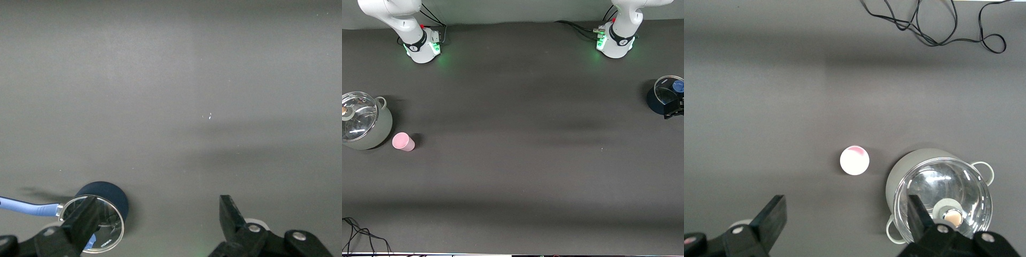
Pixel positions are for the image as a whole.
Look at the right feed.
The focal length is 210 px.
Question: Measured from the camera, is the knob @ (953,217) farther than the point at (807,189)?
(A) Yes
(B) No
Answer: B

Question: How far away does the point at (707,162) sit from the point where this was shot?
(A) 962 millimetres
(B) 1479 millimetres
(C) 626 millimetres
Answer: C

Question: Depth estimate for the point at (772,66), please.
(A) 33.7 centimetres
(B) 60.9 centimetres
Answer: B

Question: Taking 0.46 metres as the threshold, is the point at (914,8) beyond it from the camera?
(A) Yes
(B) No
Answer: A

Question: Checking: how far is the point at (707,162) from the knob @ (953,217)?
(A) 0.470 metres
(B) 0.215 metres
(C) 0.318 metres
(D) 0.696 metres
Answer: D

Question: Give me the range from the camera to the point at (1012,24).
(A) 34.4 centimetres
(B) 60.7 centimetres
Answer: B

